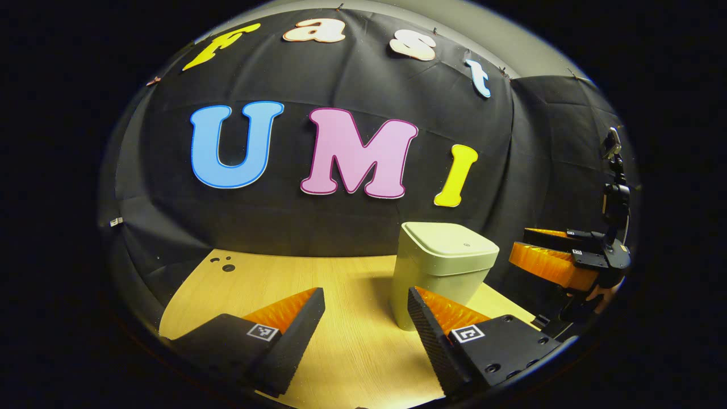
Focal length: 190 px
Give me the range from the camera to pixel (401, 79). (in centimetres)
46.2
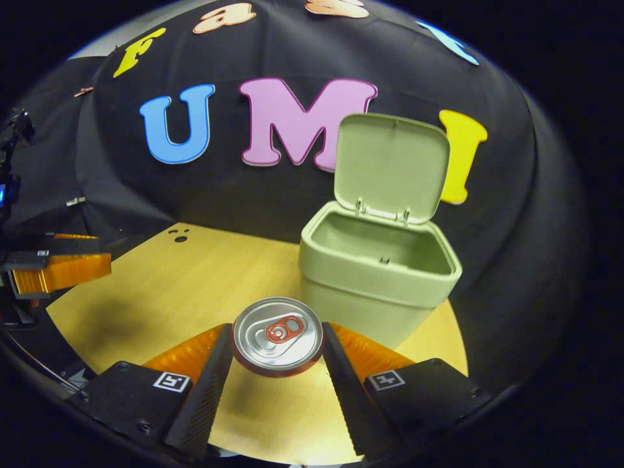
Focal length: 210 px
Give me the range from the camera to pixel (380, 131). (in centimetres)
28.7
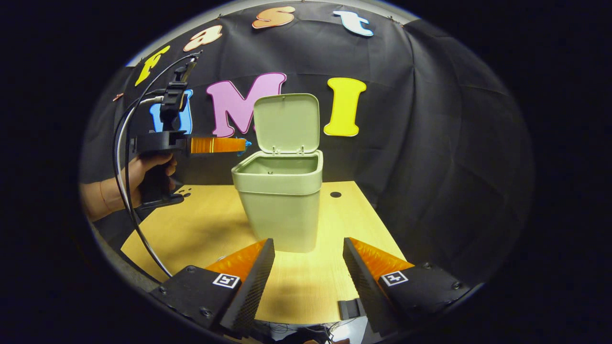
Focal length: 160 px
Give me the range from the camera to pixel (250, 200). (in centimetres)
31.1
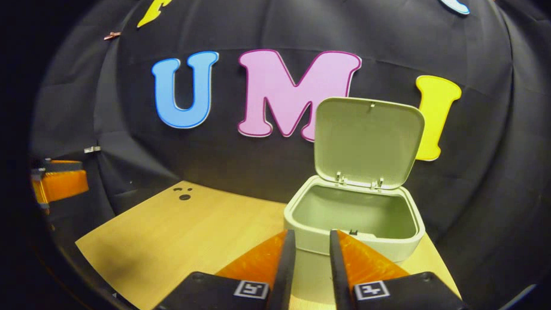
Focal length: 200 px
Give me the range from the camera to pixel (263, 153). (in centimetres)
63.6
